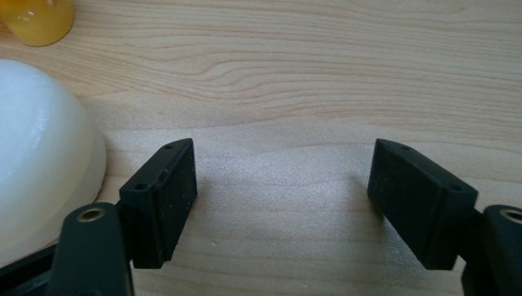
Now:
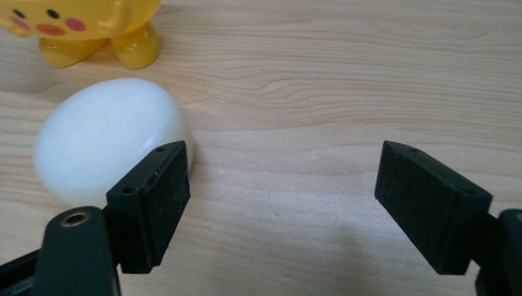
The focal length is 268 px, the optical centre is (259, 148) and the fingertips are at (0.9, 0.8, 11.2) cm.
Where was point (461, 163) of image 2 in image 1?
[441, 163]
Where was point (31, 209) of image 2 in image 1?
out of view
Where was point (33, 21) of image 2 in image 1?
out of view
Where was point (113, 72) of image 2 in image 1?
[6, 50]
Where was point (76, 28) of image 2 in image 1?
out of view
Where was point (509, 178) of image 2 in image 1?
[492, 181]
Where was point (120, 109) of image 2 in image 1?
out of view
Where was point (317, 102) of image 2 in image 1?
[271, 91]
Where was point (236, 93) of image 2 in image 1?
[171, 79]
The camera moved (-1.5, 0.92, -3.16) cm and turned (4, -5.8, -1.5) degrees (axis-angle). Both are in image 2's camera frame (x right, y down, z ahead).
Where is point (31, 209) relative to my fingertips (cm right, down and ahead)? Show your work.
In image 1: out of view, so can't triangulate
Estimated depth ≈ 13.7 cm
Right of the camera = (x - centre x) * depth / focal length = (31 - 259) * 13.7 / 268 = -11.7 cm
Down from the camera = (y - centre y) * depth / focal length = (209 - 148) * 13.7 / 268 = 3.1 cm
Offset = (right, down, depth) - fingertips = (-11.7, 3.1, 13.7) - (0.9, 0.8, 11.2) = (-12.6, 2.3, 2.5) cm
If I closed now, would that point be between the fingertips? no
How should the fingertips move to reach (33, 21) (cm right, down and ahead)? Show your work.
In image 1: out of view, so can't triangulate
Estimated depth ≈ 15.3 cm
Right of the camera = (x - centre x) * depth / focal length = (33 - 259) * 15.3 / 268 = -12.9 cm
Down from the camera = (y - centre y) * depth / focal length = (21 - 148) * 15.3 / 268 = -7.3 cm
Offset = (right, down, depth) - fingertips = (-12.9, -7.3, 15.3) - (0.9, 0.8, 11.2) = (-13.8, -8.1, 4.1) cm
If I closed now, would that point be between the fingertips? no
